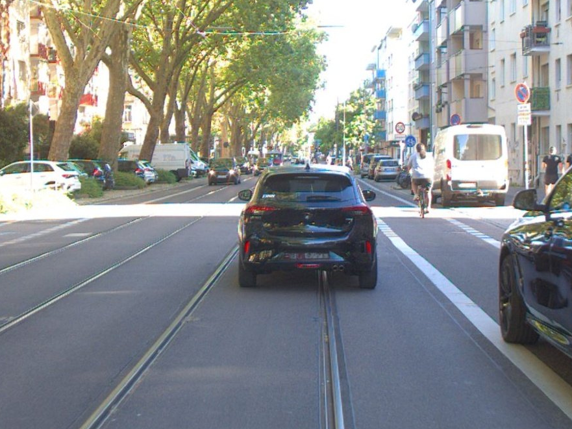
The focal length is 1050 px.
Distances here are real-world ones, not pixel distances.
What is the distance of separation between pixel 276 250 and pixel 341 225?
80cm

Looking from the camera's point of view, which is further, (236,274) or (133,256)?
(133,256)

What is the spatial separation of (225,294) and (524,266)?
4.19m

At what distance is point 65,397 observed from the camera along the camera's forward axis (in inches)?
275

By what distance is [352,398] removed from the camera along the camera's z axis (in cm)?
688

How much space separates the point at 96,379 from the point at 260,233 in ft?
15.9

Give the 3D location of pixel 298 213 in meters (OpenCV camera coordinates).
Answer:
(0.15, -0.01, 11.97)

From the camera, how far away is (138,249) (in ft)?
59.0

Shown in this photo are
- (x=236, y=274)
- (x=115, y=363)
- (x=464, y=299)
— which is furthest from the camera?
(x=236, y=274)

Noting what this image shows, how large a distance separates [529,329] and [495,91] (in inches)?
2151

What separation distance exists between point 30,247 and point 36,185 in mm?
15725

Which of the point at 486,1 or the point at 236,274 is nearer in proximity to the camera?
the point at 236,274

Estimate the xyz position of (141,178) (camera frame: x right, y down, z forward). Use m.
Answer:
(-7.54, -1.81, 54.45)

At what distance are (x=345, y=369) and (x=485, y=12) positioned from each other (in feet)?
190

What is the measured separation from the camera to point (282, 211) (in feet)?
39.6

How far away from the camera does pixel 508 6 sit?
182 ft

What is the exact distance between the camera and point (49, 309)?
11.0 meters

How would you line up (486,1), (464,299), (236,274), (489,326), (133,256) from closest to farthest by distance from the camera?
(489,326) → (464,299) → (236,274) → (133,256) → (486,1)

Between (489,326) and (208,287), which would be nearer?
(489,326)

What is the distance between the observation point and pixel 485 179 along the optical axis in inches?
1317

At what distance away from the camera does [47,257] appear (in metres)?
16.6

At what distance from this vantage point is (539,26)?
153ft

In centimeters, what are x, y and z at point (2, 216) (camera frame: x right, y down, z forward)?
(-794, 4, 2936)
